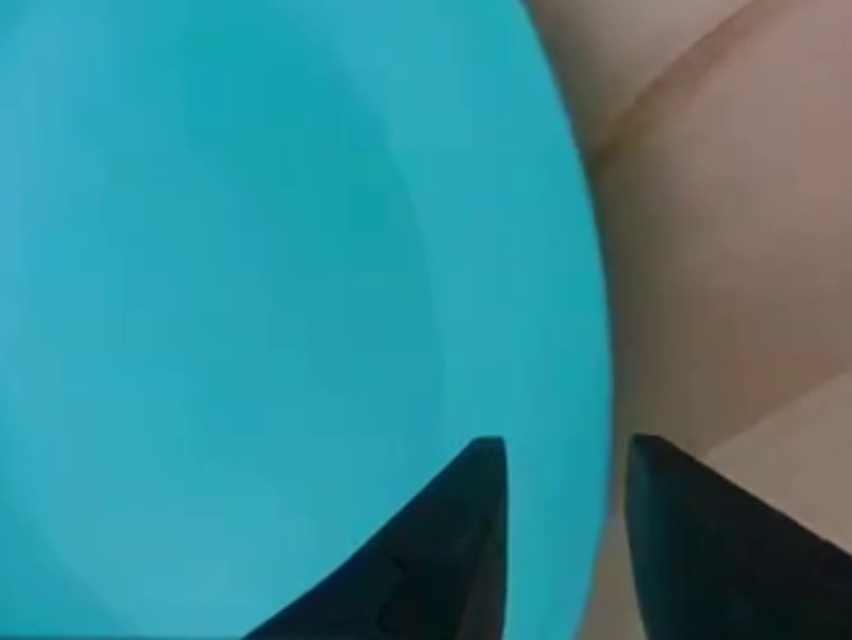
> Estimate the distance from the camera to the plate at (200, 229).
0.181 m
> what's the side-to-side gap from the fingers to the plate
0.071 m left
